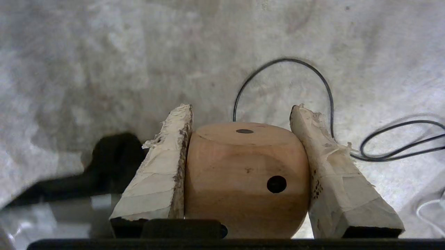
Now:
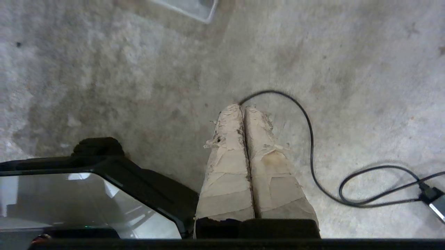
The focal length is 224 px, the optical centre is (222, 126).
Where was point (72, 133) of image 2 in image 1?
[85, 130]
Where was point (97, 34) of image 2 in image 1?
[73, 23]
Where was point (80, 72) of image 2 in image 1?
[70, 69]
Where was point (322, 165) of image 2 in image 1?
[342, 128]
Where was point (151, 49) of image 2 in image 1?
[138, 32]
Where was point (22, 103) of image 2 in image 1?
[26, 110]
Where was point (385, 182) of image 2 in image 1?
[410, 135]
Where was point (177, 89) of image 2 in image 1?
[177, 72]
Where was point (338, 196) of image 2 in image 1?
[359, 154]
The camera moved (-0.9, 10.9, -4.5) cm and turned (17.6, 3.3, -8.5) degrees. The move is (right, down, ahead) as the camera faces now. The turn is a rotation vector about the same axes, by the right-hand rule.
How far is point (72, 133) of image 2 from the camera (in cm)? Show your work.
Match in image 1: (85, 130)
Lens distortion: small
Without the rotation = (85, 130) rotated by (-17.6, -3.3, 8.5) degrees = (56, 179)
Shift in y = 179 − 133 = 46 px
Pixels from centre = 179 − 126 = 53 px
Depth = (focal length × move down − pixels from centre × move ahead) / shift = (224 × 10.9 − 53 × (-4.5)) / 46 = (2441.6 − (-238.5)) / 46 = 2680.1 / 46 = 58.3 cm
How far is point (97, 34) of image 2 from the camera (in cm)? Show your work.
Match in image 1: (73, 23)
Lens distortion: small
Without the rotation = (73, 23) rotated by (-17.6, -3.3, 8.5) degrees = (81, 76)
Shift in y = 76 − 34 = 42 px
Pixels from centre = 76 − 126 = -50 px
Depth = (focal length × move down − pixels from centre × move ahead) / shift = (224 × 10.9 − (-50) × (-4.5)) / 42 = (2441.6 − 225) / 42 = 2216.6 / 42 = 52.8 cm
